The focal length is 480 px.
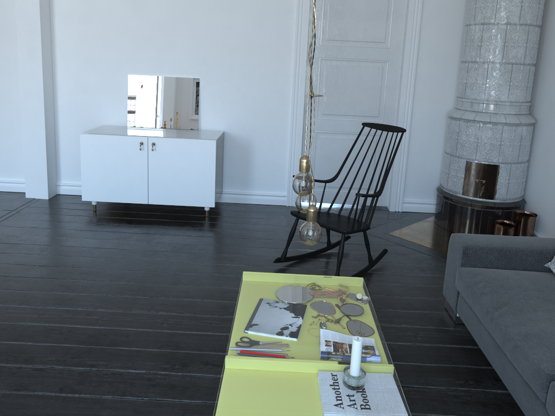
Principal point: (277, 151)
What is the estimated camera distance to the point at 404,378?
2247 millimetres

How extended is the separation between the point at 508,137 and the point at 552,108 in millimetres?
405

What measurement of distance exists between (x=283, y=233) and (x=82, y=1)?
9.45 feet

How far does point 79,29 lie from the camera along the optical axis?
4574mm

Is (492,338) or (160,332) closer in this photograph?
(492,338)

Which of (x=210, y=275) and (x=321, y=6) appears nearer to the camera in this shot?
(x=210, y=275)

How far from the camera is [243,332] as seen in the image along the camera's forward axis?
938cm

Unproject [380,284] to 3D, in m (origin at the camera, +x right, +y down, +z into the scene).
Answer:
(0.69, 0.89, 3.21)

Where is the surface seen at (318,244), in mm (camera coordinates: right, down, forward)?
(335, 755, 3854)

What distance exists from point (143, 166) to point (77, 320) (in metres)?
1.82

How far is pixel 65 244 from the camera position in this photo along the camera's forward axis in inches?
143

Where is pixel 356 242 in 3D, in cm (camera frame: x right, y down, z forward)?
(66, 75, 394)

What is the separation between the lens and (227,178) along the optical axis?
4.82m

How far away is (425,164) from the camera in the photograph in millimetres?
4753

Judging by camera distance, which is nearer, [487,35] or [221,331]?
[221,331]

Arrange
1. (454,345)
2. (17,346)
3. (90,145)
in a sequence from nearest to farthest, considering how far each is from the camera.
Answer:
1. (17,346)
2. (454,345)
3. (90,145)

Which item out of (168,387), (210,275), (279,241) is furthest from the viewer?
(279,241)

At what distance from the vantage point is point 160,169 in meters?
4.24

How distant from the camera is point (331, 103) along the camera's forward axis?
15.4ft

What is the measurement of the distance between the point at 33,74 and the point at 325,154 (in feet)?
9.45

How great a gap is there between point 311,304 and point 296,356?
3.55 feet

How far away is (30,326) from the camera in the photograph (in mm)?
2531

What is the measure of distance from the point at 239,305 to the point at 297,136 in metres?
5.72
